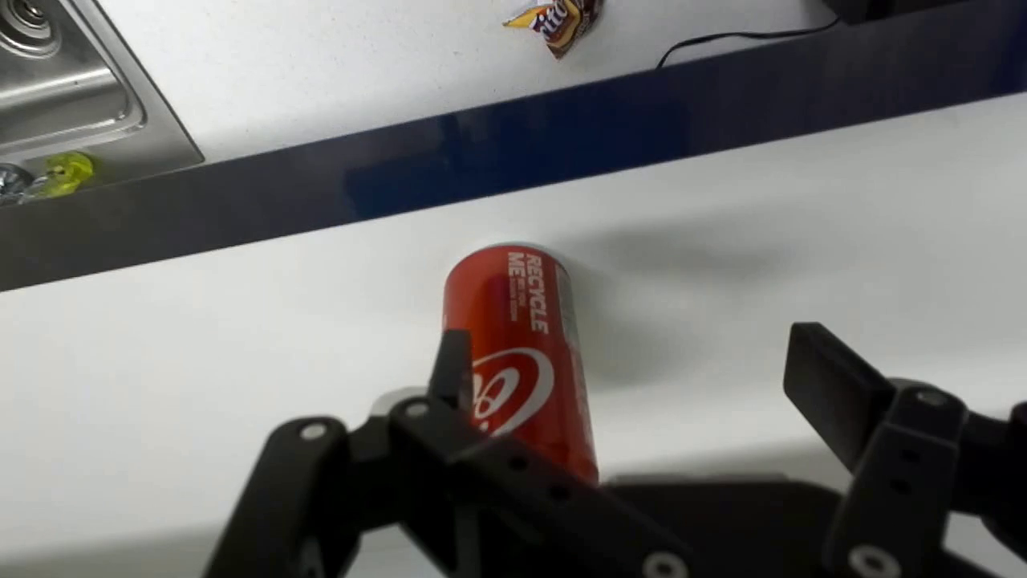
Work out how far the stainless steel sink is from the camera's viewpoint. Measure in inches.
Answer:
37.4 inches.
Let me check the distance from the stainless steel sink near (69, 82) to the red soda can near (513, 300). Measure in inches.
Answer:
42.8 inches.
